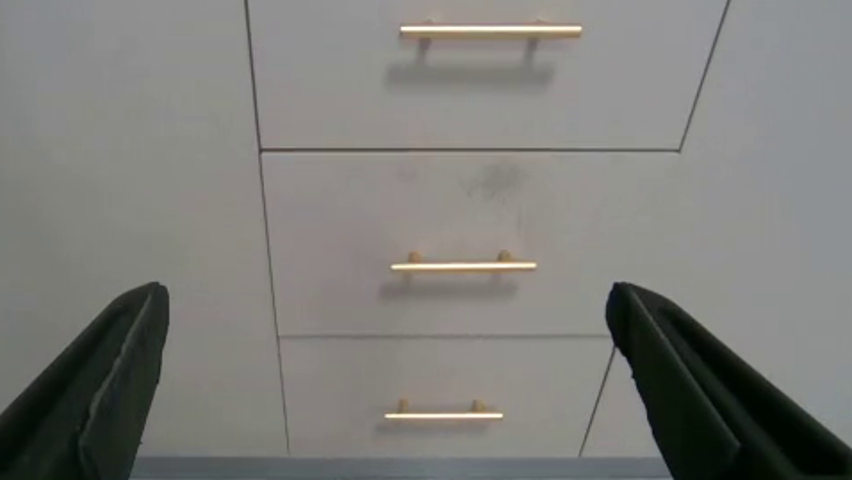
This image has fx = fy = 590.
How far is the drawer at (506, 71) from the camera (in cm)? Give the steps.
True size ~ 40.5 cm
Edge pixels: (255, 71), (703, 71)
Apparent size = 703 - 255 = 448 px
Distance = focal length * true size / apparent size = 590 * 40.5 / 448 = 53.3 cm
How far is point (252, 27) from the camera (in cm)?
50.2
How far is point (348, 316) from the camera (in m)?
0.69
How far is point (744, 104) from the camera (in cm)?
54.3
